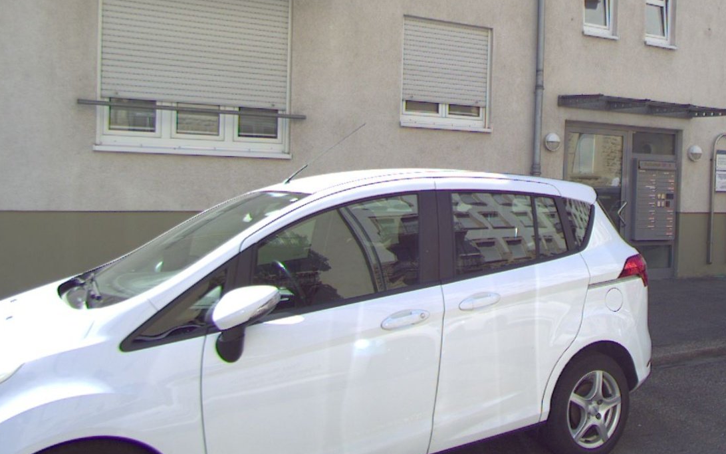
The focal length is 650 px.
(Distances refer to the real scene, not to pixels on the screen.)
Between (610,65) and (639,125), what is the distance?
1.03m

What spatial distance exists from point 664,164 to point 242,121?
6.08m

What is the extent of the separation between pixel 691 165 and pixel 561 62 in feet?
9.30

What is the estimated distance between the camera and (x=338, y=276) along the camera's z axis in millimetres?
4139

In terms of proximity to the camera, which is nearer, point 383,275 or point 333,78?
point 383,275

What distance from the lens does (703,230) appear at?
31.4ft

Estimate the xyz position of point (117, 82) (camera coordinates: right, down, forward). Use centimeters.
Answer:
(-237, -137, 688)

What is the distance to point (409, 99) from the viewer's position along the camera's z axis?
7941mm

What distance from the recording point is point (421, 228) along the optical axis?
10.4 ft

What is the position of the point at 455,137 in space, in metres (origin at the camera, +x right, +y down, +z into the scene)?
(1.14, -1.07, 8.05)

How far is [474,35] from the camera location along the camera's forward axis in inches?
321

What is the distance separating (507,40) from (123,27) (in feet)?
14.4

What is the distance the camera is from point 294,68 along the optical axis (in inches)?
288

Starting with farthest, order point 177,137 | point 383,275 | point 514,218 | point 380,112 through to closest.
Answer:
point 380,112 → point 177,137 → point 514,218 → point 383,275

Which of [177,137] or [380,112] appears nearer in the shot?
[177,137]

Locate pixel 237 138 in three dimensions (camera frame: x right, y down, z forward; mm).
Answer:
(-1315, -916, 7301)

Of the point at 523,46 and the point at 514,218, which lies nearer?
the point at 514,218

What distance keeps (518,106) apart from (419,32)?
62.7 inches

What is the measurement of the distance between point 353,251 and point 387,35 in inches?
162

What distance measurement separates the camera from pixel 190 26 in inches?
276

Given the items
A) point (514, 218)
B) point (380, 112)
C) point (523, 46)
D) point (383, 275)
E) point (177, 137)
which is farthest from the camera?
point (523, 46)

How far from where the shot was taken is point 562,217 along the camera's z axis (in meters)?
3.60

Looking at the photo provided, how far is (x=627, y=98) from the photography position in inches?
325
